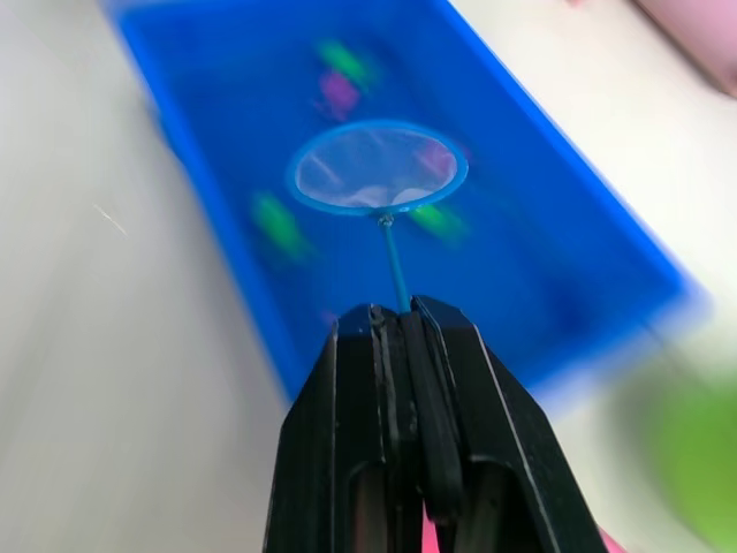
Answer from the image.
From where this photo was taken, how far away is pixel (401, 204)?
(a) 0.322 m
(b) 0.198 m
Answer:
b
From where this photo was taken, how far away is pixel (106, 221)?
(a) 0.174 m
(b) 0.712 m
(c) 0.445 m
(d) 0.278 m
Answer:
d
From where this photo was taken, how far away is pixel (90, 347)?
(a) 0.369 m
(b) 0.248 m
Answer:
b
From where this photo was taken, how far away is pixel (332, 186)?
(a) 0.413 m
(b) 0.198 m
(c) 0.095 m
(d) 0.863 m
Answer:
b
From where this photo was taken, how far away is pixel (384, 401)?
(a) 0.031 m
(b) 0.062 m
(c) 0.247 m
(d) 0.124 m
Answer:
b
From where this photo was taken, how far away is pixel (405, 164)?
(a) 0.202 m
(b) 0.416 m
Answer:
a
